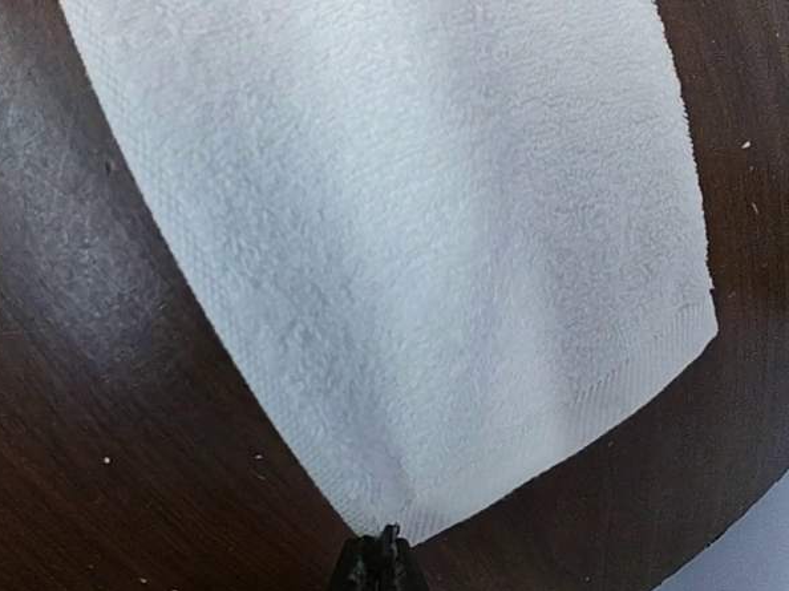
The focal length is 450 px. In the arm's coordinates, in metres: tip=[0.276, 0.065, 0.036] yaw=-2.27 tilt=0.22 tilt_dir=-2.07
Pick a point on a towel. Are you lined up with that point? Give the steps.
Towel: at (424, 206)
Going straight down, the gripper lands at: (355, 481)
Error right in the picture ≈ 0.017 m
Error up in the picture ≈ 0.072 m
Picture right, in the arm's axes = (cos(yaw), sin(yaw)) = (cos(-2.27), sin(-2.27)) = (-0.644, -0.765)
Picture up, in the arm's axes = (-sin(yaw), cos(yaw)) = (0.765, -0.644)
Move = error right × picture right + error up × picture up = 0.017 × (-0.644, -0.765) + 0.072 × (0.765, -0.644) = (0.044, -0.059) m
Goal = tip + move = (0.276, 0.065) + (0.044, -0.059) = (0.320, 0.006) m
Length of the move = √(0.044² + (-0.059)²) = 0.074 m
Lined up (within 0.02 m)? 0.074 ≥ 0.02, so no
